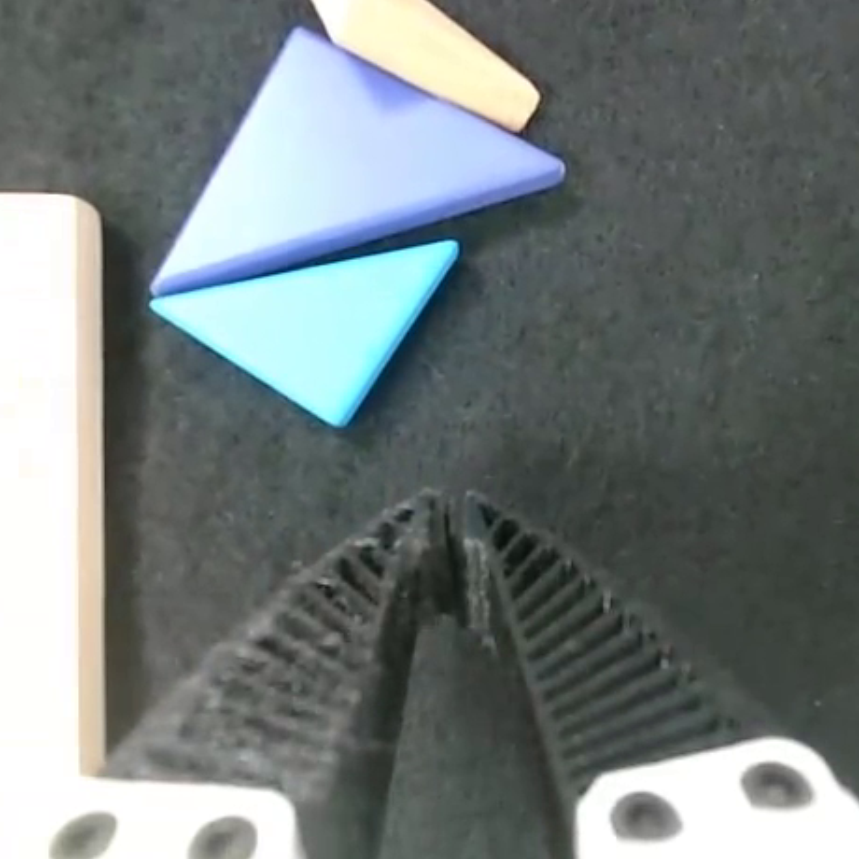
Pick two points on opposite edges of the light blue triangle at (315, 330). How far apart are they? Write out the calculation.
Real size ≈ 2.5 cm
Endpoints: (303, 270), (334, 425)
Size in the image = √((334 - 303)² + (425 - 270)²) = 158 px
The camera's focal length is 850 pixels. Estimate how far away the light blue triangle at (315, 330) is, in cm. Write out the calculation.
Depth = focal length · real size / size in the image = 850 · 2.5 / 158 = 13.4 cm
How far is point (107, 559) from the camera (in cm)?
13.9
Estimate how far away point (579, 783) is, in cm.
8.0
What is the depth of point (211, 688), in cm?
9.0
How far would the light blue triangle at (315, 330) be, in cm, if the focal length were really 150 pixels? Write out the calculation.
Depth = focal length · real size / size in the image = 150 · 2.5 / 158 = 2.4 cm
